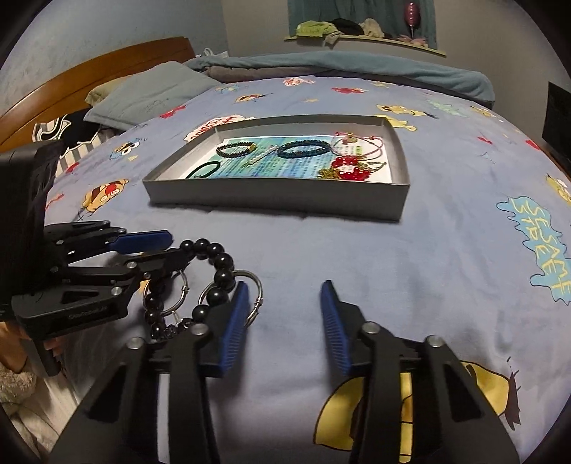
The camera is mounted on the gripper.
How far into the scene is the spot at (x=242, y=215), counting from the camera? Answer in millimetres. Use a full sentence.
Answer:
The spot at (x=242, y=215) has a depth from the camera of 198mm.
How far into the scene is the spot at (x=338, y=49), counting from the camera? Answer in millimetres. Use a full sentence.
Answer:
The spot at (x=338, y=49) has a depth from the camera of 1513mm.
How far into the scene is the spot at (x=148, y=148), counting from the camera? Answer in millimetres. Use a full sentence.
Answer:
The spot at (x=148, y=148) has a depth from the camera of 426mm.
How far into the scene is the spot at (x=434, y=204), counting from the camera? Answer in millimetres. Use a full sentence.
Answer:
The spot at (x=434, y=204) has a depth from the camera of 171mm.
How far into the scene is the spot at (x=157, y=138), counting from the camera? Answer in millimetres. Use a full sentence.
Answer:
The spot at (x=157, y=138) has a depth from the camera of 468mm.
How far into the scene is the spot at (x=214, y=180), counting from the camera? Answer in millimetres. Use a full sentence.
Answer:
The spot at (x=214, y=180) has a depth from the camera of 190mm.
